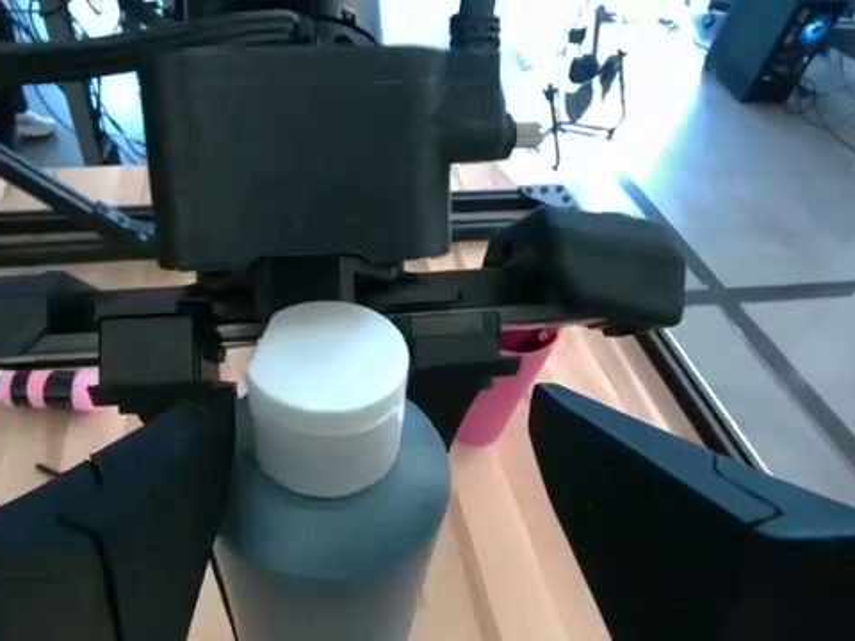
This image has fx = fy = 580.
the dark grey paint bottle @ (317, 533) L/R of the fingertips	Left.
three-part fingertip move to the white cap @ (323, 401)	0.5 in left, then 0.5 in up, then 0.8 in back.
